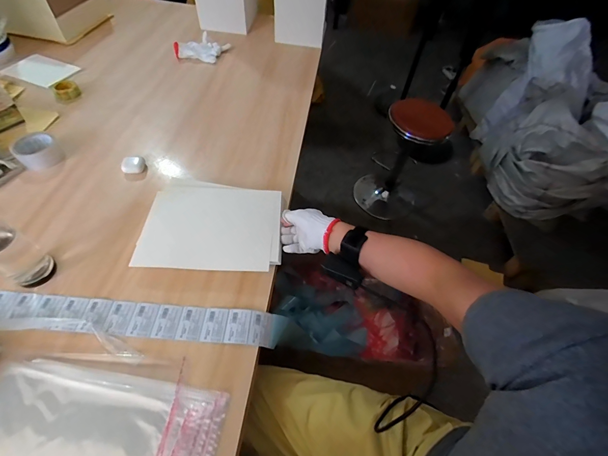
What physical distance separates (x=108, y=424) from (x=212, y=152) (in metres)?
0.601

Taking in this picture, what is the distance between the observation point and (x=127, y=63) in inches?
39.87

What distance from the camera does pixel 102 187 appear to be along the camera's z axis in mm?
709

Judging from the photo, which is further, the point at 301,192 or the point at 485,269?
the point at 301,192

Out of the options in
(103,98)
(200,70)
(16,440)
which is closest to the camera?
(16,440)

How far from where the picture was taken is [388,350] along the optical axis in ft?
3.514

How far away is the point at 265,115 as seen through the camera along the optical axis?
0.928 m

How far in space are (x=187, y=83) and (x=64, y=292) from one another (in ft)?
2.304

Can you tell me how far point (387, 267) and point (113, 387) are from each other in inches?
18.19

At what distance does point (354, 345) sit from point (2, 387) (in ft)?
2.683

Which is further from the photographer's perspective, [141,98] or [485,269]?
[485,269]

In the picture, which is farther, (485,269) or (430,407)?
(485,269)

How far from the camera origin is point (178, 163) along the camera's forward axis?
0.757 meters

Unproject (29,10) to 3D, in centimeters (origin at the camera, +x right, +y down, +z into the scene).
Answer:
(-91.1, -72.0, 99.4)

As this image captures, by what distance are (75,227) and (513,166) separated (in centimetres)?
181.5

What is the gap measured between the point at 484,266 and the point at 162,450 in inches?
63.23

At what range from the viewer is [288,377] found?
1.856ft

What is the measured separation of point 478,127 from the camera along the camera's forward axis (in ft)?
6.719

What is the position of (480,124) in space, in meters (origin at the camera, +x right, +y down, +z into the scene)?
(1.213, -0.711, 2.056)

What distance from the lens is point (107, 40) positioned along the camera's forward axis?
1.084m

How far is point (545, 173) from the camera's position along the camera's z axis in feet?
4.840

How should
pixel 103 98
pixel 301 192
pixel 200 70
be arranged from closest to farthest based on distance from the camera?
pixel 103 98 < pixel 200 70 < pixel 301 192

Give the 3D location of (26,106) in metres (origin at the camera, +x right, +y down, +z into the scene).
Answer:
(-0.798, -0.350, 0.861)
